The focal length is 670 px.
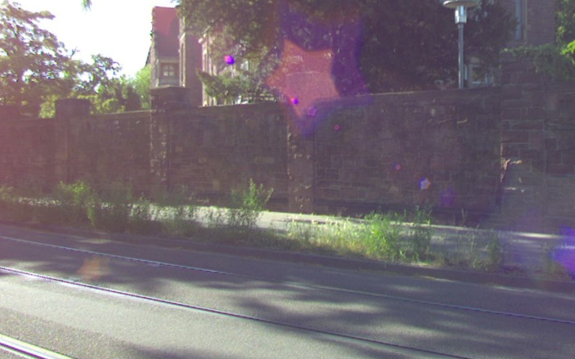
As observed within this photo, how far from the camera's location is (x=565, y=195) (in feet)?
32.1

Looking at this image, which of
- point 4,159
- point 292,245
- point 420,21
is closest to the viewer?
point 292,245

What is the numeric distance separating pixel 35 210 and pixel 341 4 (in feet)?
28.1

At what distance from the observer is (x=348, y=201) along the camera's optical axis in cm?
1271

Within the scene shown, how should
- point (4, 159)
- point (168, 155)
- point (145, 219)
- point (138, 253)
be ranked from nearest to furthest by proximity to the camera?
point (138, 253)
point (145, 219)
point (168, 155)
point (4, 159)

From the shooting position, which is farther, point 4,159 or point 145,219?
point 4,159

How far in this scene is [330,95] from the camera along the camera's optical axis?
13541 mm

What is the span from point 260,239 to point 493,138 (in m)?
4.04

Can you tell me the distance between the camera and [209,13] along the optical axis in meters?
19.0

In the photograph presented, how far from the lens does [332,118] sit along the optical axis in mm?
12891

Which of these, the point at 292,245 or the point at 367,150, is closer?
the point at 292,245

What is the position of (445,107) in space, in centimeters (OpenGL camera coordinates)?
(271, 119, -1114)

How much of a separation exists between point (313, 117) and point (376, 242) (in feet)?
16.3

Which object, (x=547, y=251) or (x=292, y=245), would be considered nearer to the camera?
(x=547, y=251)

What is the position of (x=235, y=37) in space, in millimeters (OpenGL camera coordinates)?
(-1476, 4048, -19464)

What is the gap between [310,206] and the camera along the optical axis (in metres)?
13.3

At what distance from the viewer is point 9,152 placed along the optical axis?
22727mm

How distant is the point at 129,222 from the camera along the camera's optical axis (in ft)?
38.1

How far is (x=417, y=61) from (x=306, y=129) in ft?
20.7

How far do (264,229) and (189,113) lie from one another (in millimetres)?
5783

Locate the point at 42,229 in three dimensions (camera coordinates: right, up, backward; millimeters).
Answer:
(-4607, -907, -13357)

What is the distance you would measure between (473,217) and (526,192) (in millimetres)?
1013

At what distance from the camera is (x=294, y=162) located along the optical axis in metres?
13.5
